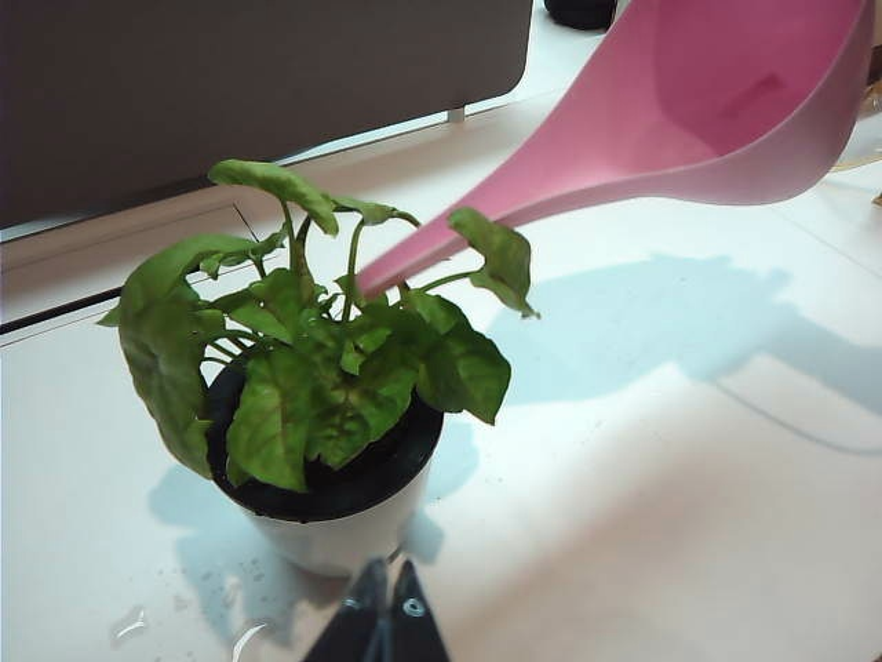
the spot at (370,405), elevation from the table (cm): 19.8
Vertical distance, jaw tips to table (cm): 31.3
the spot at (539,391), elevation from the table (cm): 0.0
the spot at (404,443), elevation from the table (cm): 13.0
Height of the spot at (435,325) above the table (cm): 21.4
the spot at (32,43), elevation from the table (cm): 19.0
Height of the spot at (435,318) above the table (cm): 21.5
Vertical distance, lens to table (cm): 40.8
